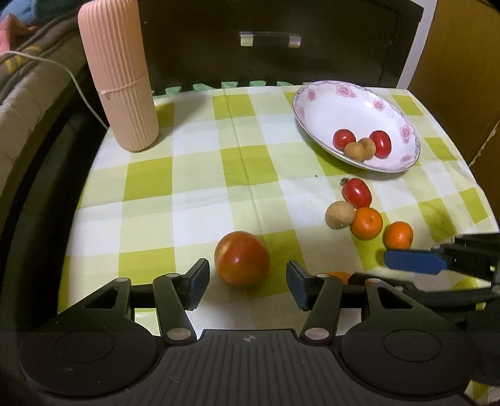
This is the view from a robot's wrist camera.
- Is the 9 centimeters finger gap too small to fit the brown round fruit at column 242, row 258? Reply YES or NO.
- NO
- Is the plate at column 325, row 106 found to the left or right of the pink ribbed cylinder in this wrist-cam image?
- right
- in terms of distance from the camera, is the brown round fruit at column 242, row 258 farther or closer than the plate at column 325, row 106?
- closer
